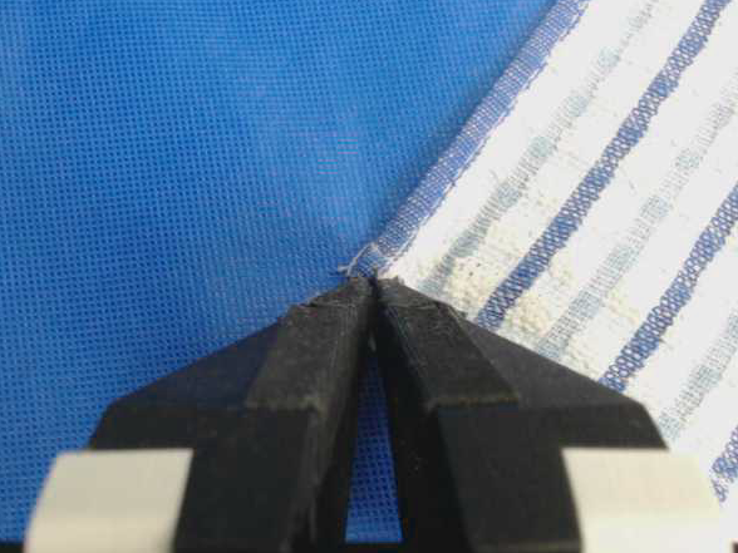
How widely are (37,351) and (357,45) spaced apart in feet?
0.29

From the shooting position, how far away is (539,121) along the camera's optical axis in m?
0.18

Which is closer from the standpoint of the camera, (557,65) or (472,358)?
(472,358)

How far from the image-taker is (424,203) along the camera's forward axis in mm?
172

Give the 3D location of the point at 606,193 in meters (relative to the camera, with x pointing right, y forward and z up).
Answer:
(0.052, 0.176, 0.018)

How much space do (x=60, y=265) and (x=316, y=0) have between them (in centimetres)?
7.6

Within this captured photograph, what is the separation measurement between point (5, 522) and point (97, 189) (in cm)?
6.5

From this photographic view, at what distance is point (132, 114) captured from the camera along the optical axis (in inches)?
6.30

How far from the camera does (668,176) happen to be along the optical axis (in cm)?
17.7

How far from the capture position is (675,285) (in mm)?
174

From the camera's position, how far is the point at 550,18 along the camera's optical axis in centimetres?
18.0

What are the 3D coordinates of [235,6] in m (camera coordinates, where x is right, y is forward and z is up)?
(-0.028, 0.166, 0.056)

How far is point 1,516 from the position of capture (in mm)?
145

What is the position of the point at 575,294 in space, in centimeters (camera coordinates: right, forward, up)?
(4.4, 17.2, -0.4)

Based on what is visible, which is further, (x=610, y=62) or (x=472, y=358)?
(x=610, y=62)

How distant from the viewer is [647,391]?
17.0 centimetres

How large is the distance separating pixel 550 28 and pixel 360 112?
0.165ft

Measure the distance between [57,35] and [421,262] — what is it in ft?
0.29

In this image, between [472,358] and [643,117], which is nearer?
[472,358]

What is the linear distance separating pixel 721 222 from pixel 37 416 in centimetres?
14.7

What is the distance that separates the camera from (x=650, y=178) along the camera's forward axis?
177mm
